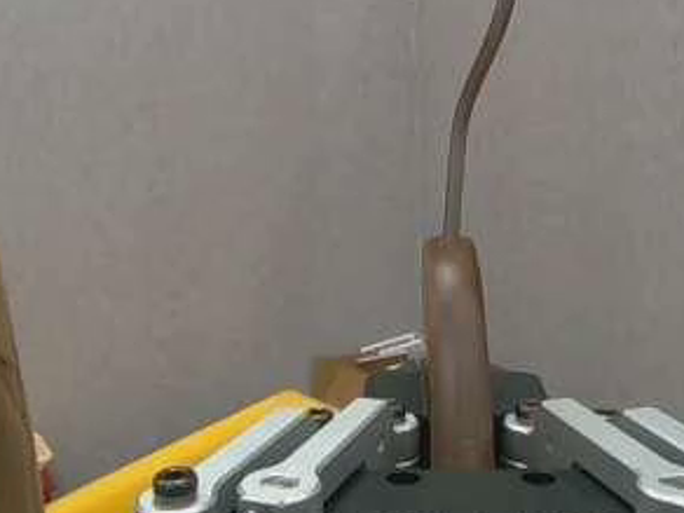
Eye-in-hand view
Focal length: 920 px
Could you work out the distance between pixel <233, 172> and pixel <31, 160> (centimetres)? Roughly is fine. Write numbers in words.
Fifty-one centimetres.
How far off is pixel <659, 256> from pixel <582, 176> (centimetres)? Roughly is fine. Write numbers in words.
Twenty-nine centimetres.
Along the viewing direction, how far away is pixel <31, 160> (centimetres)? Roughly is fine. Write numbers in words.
Two hundred twenty-six centimetres.
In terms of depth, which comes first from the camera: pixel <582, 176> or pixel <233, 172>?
Pixel <582, 176>.
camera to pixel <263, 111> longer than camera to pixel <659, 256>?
Yes.
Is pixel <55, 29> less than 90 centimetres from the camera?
No.
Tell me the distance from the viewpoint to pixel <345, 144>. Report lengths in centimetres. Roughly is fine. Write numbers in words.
Two hundred sixty-four centimetres.
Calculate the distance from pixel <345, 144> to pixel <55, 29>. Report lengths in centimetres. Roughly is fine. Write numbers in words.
Eighty-four centimetres.
